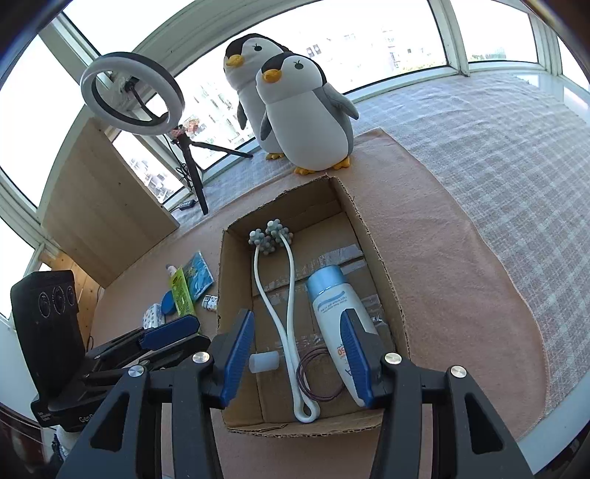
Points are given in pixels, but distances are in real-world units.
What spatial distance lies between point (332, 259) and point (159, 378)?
230 mm

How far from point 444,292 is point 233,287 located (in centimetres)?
24.1

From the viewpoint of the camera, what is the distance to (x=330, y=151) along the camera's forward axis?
328 millimetres

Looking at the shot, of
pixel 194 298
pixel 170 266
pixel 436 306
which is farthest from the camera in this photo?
pixel 170 266

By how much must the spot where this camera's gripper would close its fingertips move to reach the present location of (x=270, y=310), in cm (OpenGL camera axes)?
(-3.0, -2.2, -11.3)

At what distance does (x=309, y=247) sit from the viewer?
0.980 feet

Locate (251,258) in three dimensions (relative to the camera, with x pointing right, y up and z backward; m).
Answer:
(-0.067, -0.005, -0.335)

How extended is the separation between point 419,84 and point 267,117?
45.9 cm

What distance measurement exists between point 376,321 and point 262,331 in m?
0.14

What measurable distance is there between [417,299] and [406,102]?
1.519 feet

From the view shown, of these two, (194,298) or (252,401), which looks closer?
(252,401)

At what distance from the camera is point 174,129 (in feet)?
1.22

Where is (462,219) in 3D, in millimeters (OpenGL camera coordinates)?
(198, 43, -215)

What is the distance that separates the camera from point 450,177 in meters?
0.25

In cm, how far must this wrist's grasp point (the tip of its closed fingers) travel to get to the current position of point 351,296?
9.5

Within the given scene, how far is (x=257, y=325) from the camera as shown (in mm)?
274

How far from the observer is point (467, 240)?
7.95 inches

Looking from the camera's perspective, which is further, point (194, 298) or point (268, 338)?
point (194, 298)

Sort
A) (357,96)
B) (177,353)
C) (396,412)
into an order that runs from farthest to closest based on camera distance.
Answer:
(357,96), (177,353), (396,412)

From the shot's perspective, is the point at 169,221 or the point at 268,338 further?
the point at 169,221

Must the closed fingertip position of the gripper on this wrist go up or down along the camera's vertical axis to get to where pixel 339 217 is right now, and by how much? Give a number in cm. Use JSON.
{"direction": "up", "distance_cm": 8.7}

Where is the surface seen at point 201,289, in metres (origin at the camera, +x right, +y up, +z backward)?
(-0.160, -0.057, -0.358)

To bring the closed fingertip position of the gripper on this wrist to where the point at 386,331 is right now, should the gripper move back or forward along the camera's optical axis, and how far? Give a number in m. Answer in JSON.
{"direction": "forward", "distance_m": 0.069}

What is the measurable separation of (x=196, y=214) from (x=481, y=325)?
599 millimetres

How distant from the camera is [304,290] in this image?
0.887ft

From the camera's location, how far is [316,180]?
0.876ft

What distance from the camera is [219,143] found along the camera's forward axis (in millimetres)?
551
